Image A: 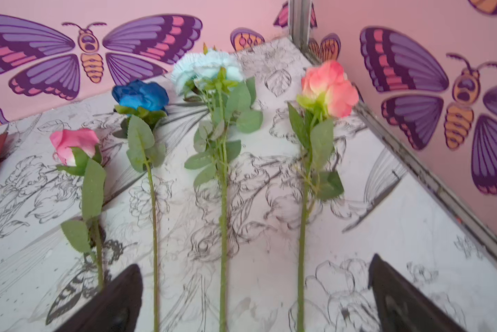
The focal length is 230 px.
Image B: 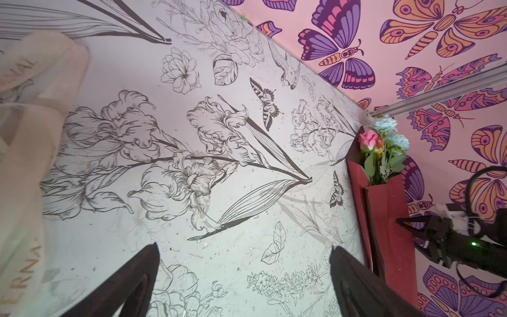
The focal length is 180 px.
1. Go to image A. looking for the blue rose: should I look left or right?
left
